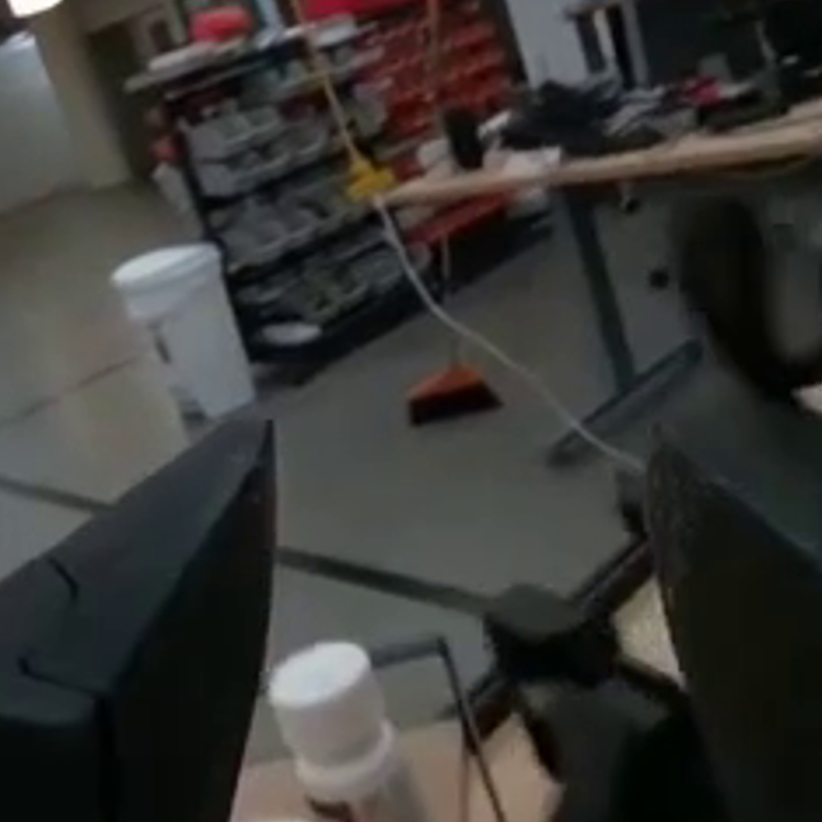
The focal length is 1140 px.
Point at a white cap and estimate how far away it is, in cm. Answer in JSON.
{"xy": [327, 701], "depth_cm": 33.8}
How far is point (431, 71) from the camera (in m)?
4.32
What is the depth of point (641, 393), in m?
3.10
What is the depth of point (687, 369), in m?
3.15
